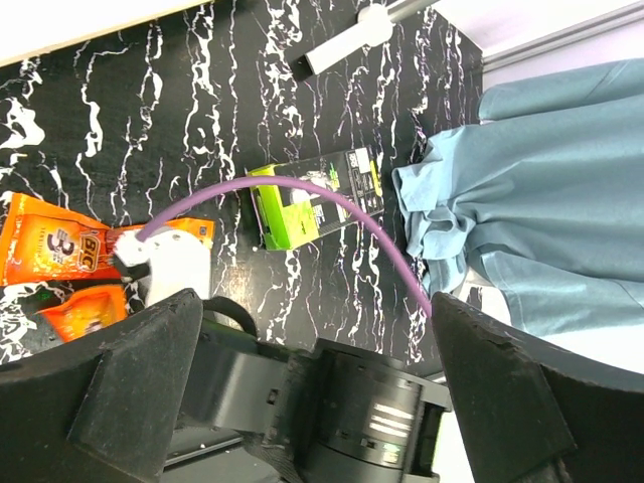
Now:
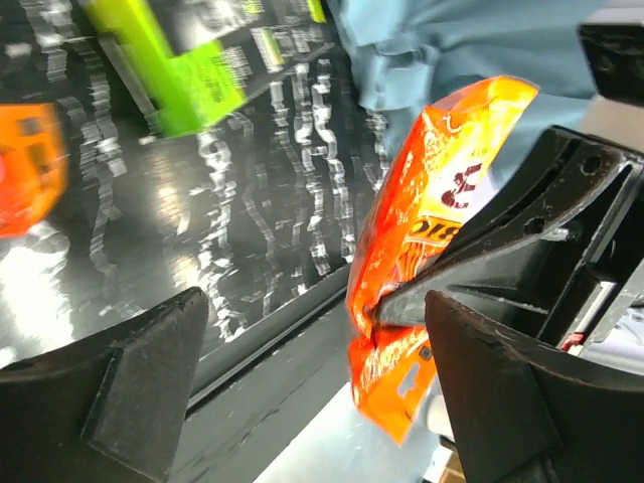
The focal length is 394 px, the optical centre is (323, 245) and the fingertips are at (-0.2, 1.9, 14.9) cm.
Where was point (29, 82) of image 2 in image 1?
[209, 208]
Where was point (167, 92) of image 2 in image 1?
[276, 224]
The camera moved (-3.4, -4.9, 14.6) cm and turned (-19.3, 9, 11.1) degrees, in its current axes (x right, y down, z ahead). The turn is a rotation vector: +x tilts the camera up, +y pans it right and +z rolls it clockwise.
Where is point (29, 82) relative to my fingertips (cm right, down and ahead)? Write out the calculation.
In image 1: (209, 208)
Lens distortion: small
Corrected for the turn = (209, 208) rotated by (19.3, -9, -11.1) degrees = (104, 91)
Shift in x = 104 - 29 = 75 px
Pixels from centre = 104 - 323 = -219 px
Depth = (focal length * move right - pixels from centre * move ahead) / shift = (394 * (-3.4) - (-219) * 14.6) / 75 = (-1339.6 - (-3197.4)) / 75 = 1857.8 / 75 = 24.8 cm
Right of the camera ≈ -18.8 cm
Down from the camera ≈ -10.4 cm
Offset = (right, down, depth) - fingertips = (-18.8, -10.4, 24.8) - (-0.2, 1.9, 14.9) = (-18.6, -12.3, 9.9) cm
Between the fingers? no
